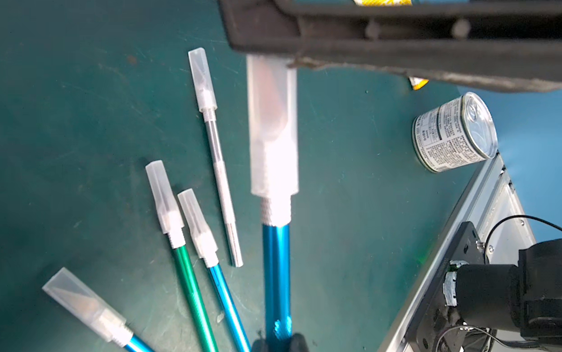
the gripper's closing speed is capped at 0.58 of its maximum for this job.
**How much extra distance from the camera does the spot at [348, 181] have compared with the spot at [112, 138]? Round it. Reply in plain English.**
Close to 11 cm.

**The spot at [422, 306] or the blue knife at [277, 276]: which one is nearer the camera? Reply in plain English.**
Closer: the blue knife at [277, 276]

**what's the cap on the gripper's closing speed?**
it's capped at 0.58 of the maximum speed.

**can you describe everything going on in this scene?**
several slim metallic tools with cloudy plastic caps are spread over a dark green surface, and another one with a blue handle is up close to the camera. a can with a printed label sits off to the right, near a metal rail and some black equipment with cables. a dark bar cuts across the top of the view.

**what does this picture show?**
it shows a workspace with a handful of capped, pen-like tools, a labeled can and some black hardware at the edge.

**The spot at [422, 306] is how far from the spot at [57, 191]? Round it. Reply in plain English.**
32 cm

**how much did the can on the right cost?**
i can't tell what it cost from the photo.

**Measure the straight-line distance from the spot at [117, 137] to the blue knife at [277, 276]. Round it. Reply in plain English.**
About 14 cm apart.

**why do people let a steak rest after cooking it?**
resting helps the meat hold on to its juices when you cut it.

